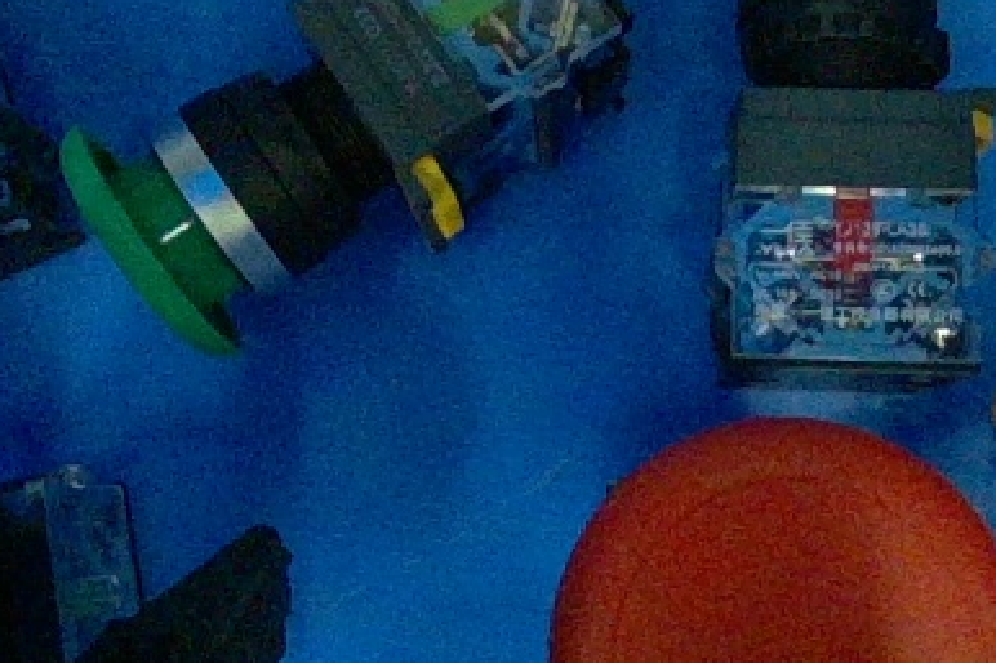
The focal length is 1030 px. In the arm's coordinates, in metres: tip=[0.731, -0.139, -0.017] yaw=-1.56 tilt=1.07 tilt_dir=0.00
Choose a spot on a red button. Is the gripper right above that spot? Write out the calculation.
Red button: pixel (793, 656)
Spot straight below the gripper: (694, 549)
Gap right in the picture ≈ 0.005 m
Gap up in the picture ≈ -0.016 m
Picture right, in the arm's axes = (cos(yaw), sin(yaw)) = (cos(-1.56), sin(-1.56)) = (0.011, -1.000)
Picture up, in the arm's axes = (-sin(yaw), cos(yaw)) = (1.000, 0.011)
Move = gap right * picture right + gap up * picture up = 0.005 * (0.011, -1.000) + (-0.016) * (1.000, 0.011) = (-0.016, -0.005) m
New position = tip + move = (0.731, -0.139) + (-0.016, -0.005) = (0.715, -0.144) m
Length of the move = sqrt((-0.016)^2 + (-0.005)^2) = 0.017 m
Lined up (within 0.02 m)? 0.017 < 0.02, so yes
